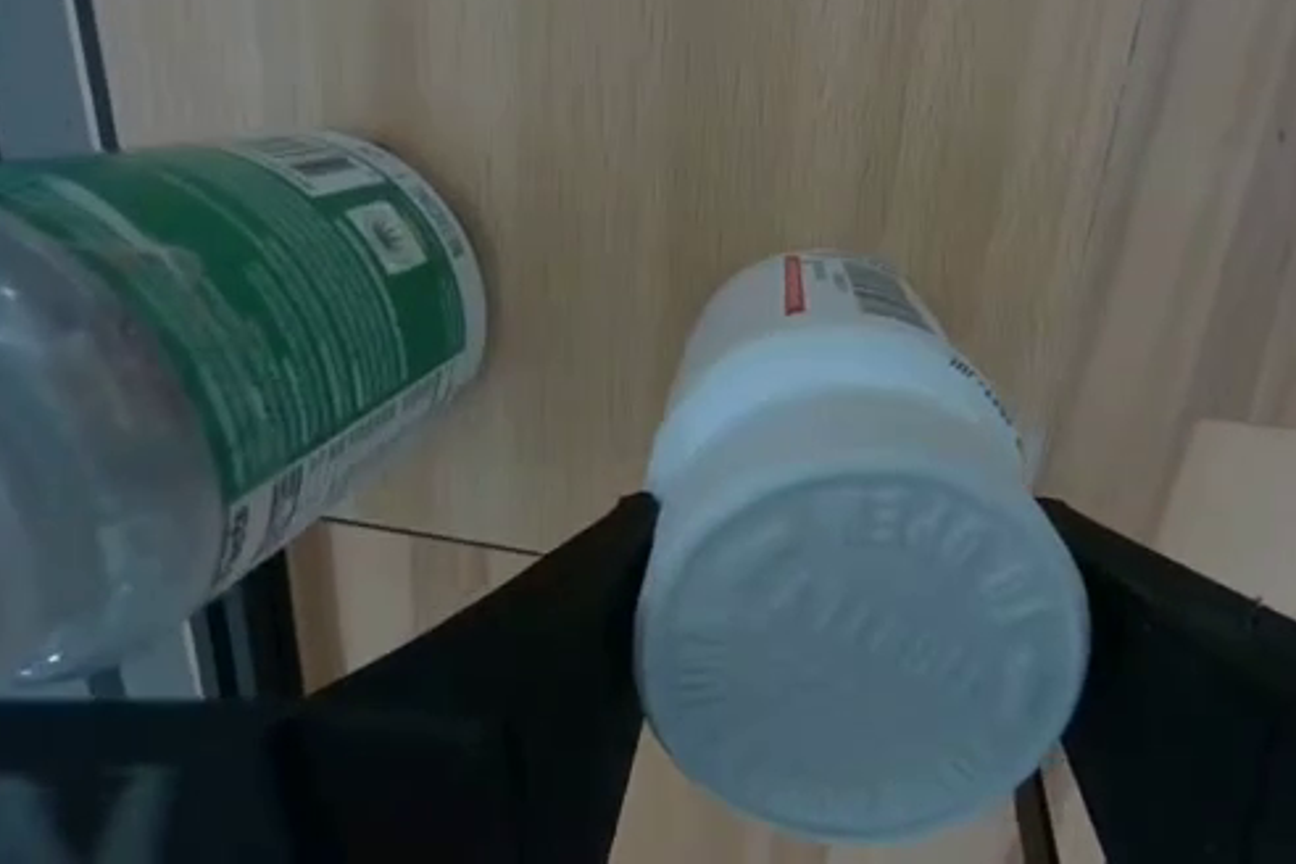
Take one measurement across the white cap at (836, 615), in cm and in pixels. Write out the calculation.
Actual size ≈ 4.2 cm
Edge pixels: (638, 615), (1086, 615)
Size in pixels = 1086 − 638 = 448 px
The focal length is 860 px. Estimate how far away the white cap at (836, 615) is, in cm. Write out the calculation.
Depth = focal length × actual size / size in pixels = 860 × 4.2 / 448 = 8.1 cm
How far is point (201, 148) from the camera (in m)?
0.127
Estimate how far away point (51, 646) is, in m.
0.090
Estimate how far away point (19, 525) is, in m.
0.082
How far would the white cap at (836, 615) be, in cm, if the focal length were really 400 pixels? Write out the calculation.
Depth = focal length × actual size / size in pixels = 400 × 4.2 / 448 = 3.8 cm
